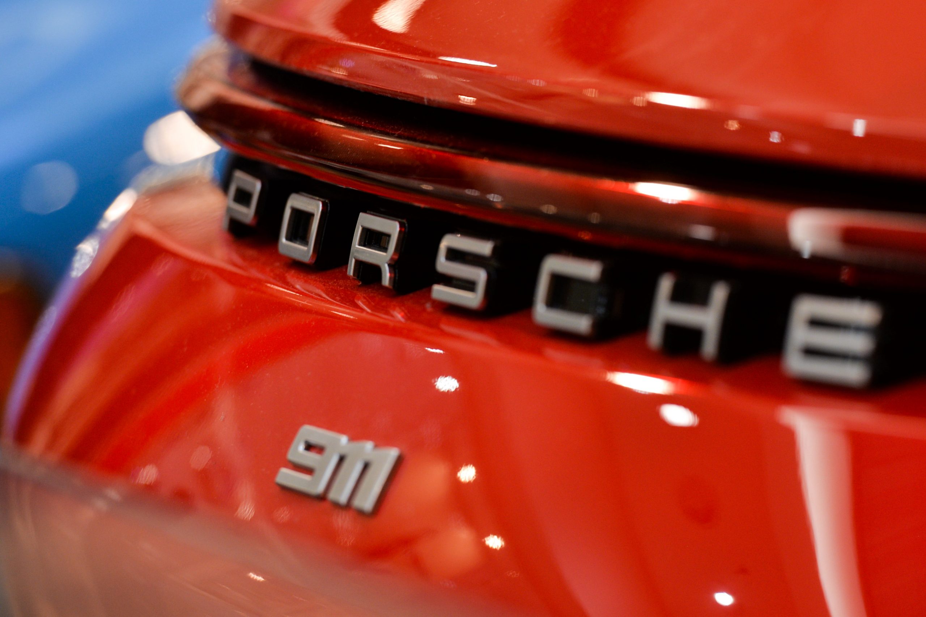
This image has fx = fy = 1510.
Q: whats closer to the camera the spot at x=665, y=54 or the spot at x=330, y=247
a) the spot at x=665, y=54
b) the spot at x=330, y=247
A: a) the spot at x=665, y=54
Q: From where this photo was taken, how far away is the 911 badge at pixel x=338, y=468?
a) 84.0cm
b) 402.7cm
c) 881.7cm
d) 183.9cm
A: a) 84.0cm
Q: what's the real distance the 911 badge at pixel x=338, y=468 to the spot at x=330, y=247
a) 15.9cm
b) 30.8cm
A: a) 15.9cm
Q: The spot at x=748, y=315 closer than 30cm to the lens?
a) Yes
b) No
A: b) No
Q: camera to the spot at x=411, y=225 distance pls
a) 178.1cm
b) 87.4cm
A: b) 87.4cm
